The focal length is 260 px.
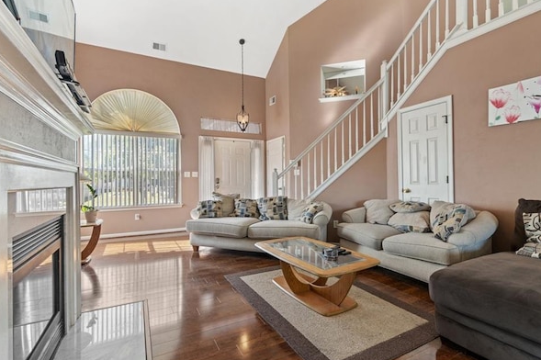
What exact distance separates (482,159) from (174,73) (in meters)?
5.73

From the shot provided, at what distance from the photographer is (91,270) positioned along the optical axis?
329cm

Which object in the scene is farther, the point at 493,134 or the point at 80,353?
the point at 493,134

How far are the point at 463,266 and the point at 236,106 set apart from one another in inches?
222

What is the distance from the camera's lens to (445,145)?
331cm

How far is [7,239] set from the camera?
1.05 meters

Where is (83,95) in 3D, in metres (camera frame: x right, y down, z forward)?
(-1.39, -0.63, 1.98)

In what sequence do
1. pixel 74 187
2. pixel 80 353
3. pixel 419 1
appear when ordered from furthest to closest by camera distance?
1. pixel 419 1
2. pixel 74 187
3. pixel 80 353

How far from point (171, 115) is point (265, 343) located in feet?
16.9

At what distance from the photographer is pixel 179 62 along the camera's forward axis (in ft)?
19.2

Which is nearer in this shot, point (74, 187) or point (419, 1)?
point (74, 187)

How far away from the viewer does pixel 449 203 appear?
3001mm

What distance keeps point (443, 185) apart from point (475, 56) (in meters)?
1.51

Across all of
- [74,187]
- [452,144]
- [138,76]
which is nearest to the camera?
[74,187]

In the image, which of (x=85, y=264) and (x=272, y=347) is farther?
(x=85, y=264)

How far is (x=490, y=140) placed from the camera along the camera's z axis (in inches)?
113

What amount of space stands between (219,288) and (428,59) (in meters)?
3.87

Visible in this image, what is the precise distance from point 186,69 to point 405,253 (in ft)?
18.4

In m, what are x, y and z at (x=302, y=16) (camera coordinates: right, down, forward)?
(0.68, -3.42, 5.58)

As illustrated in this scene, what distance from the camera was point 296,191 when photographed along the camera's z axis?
520 cm

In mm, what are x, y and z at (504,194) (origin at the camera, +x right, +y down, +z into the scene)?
(2453, 150, 2735)

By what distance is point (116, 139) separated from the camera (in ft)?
17.4

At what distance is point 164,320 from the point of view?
6.92 ft
